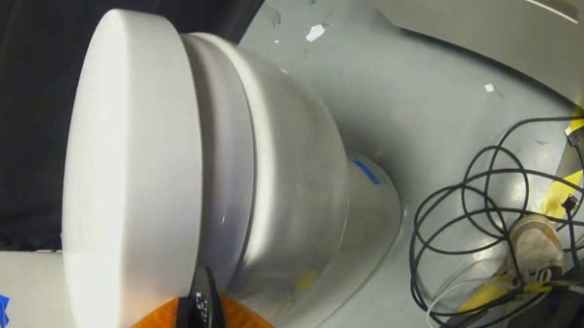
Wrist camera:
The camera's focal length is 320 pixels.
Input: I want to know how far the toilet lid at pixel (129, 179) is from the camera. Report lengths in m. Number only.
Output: 0.101
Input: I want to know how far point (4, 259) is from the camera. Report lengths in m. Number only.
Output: 0.348
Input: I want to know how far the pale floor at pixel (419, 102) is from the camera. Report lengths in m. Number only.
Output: 0.468
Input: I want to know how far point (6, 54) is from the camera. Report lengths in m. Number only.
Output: 0.501
